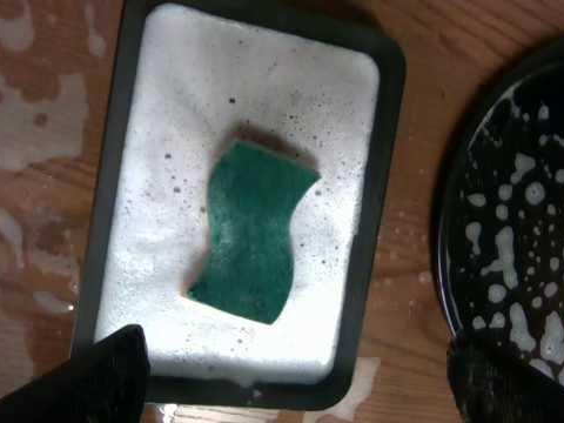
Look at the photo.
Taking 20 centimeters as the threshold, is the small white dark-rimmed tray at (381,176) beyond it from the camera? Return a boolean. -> true
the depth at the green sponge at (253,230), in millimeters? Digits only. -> 261
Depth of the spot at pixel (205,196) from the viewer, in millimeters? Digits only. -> 270
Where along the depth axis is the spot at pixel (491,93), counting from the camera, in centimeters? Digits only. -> 31.1
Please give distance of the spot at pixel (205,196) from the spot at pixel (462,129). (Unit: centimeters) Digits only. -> 22.1
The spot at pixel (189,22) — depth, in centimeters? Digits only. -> 26.3
